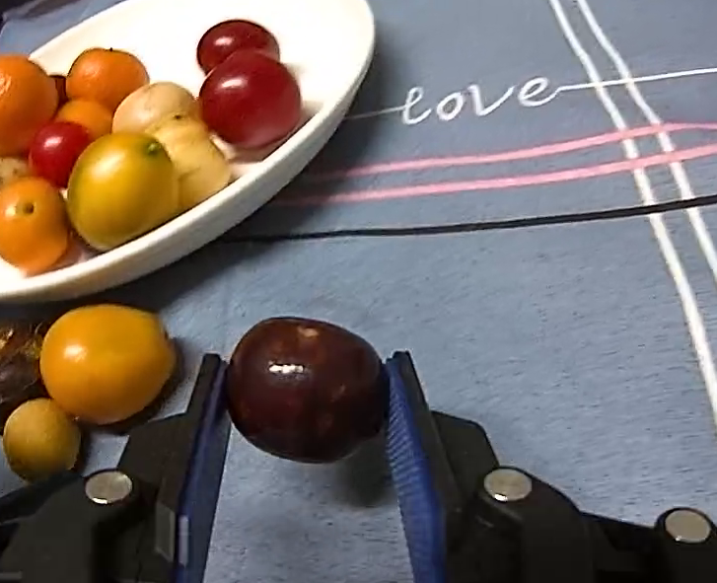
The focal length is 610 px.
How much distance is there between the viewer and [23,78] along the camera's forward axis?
0.747 feet

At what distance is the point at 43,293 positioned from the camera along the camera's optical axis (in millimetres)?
189

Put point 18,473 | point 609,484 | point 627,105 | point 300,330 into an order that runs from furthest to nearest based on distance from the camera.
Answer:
point 627,105, point 18,473, point 609,484, point 300,330

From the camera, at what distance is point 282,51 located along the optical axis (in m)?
0.292

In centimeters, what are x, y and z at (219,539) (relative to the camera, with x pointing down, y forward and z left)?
(6.7, 15.0, 3.6)

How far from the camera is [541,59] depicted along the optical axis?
9.52 inches

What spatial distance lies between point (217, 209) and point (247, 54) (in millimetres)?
79

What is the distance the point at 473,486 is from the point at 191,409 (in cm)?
5.0

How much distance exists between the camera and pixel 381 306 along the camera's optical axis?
18.5 centimetres

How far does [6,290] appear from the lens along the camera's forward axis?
0.609 feet

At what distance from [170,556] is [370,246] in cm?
14.3

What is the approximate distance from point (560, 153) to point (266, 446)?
0.492 feet

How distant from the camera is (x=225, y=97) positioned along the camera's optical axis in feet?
0.729

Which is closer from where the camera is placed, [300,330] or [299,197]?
[300,330]

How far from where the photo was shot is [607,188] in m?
0.188

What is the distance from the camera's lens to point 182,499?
8.1 cm

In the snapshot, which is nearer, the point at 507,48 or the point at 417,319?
the point at 417,319

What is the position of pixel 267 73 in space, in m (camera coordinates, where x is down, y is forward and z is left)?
(-0.085, 0.223, 0.035)

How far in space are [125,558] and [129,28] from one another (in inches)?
14.07

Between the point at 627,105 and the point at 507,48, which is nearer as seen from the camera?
the point at 627,105

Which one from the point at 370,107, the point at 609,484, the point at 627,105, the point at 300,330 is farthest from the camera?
the point at 370,107

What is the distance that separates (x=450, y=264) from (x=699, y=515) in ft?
0.411

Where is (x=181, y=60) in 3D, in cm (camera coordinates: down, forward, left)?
(-13.2, 32.0, 10.1)
